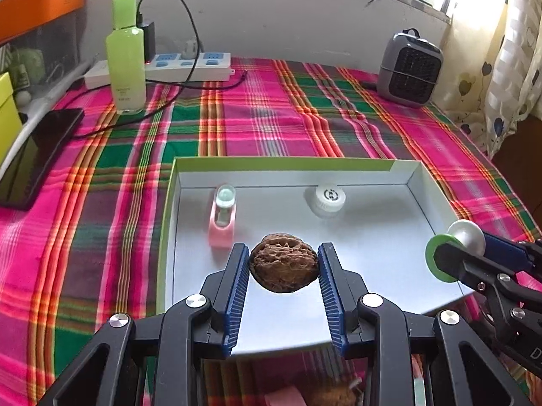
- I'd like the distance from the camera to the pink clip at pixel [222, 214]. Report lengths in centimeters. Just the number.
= 18
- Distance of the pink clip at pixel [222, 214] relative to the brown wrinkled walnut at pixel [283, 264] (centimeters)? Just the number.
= 9
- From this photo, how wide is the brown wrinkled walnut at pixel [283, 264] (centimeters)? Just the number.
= 3
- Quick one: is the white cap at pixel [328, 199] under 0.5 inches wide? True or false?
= False.
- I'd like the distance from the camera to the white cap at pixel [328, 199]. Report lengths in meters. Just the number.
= 0.21
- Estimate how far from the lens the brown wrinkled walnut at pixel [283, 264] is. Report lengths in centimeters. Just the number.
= 11
